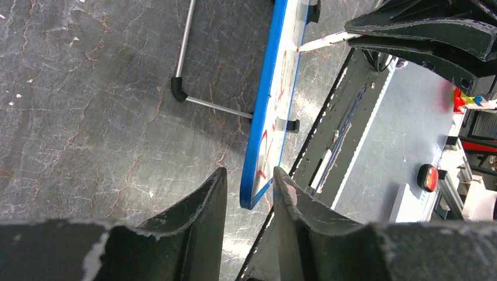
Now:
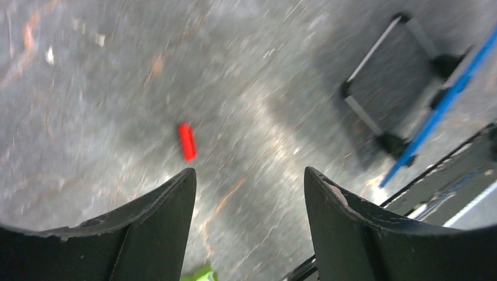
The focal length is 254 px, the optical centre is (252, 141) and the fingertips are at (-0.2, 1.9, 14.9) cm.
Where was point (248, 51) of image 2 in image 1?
out of view
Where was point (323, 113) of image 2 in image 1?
[162, 130]
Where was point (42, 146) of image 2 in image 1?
out of view
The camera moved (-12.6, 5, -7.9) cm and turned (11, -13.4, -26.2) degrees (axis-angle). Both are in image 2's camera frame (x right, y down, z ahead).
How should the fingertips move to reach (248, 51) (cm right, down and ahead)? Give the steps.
In image 1: out of view, so can't triangulate
Depth by eye ≈ 30.1 cm
Right of the camera = (x − centre x) × depth ÷ focal length = (248 − 252) × 30.1 ÷ 254 = -0.5 cm
Down from the camera = (y − centre y) × depth ÷ focal length = (51 − 141) × 30.1 ÷ 254 = -10.7 cm
Offset = (right, down, depth) − fingertips = (-0.5, -10.7, 30.1) − (-0.2, 1.9, 14.9) = (-0.3, -12.6, 15.2) cm
Would the fingertips close on that exact spot? no
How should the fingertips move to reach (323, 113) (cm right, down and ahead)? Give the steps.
In image 1: (162, 130)
Lens distortion: small
Corrected for the turn = (162, 130) rotated by (-11, 13.4, 26.2) degrees = (226, 153)
Parallax in x = 226 − 323 = -97 px
Pixels from centre = 226 − 252 = -26 px
Depth = (focal length × move right − pixels from centre × move ahead) ÷ parallax = (254 × (-12.6) − (-26) × (-7.9)) ÷ (-97) = (-3200.4 − 205.4) ÷ (-97) = -3405.8 ÷ (-97) = 35.1 cm
Right of the camera = (x − centre x) × depth ÷ focal length = (323 − 252) × 35.1 ÷ 254 = 9.8 cm
Down from the camera = (y − centre y) × depth ÷ focal length = (113 − 141) × 35.1 ÷ 254 = -3.9 cm
Offset = (right, down, depth) − fingertips = (9.8, -3.9, 35.1) − (-0.2, 1.9, 14.9) = (10.0, -5.8, 20.2) cm
Would the fingertips close on that exact spot? no
